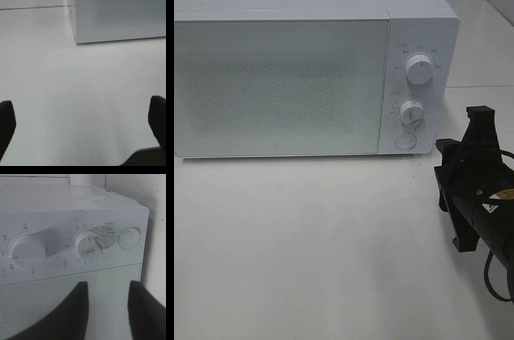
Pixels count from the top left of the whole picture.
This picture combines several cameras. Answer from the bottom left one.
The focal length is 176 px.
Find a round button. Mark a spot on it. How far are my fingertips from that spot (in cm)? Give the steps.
Where the fingertips would meet: pixel (107, 294), depth ≈ 12.0 cm
Round button: pixel (129, 238), depth ≈ 26.7 cm
Forward = object depth - fingertip depth = 26.7 - 12.0 = 14.7 cm
Right of the fingertips ≈ 3.4 cm
Down from the fingertips ≈ -4.6 cm
Straight-line distance = √(forward² + right² + down²) = √(14.7² + 3.4² + (-4.6)²) = 15.8 cm
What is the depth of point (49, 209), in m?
0.225
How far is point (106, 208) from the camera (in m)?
0.241
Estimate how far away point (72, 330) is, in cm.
7.6
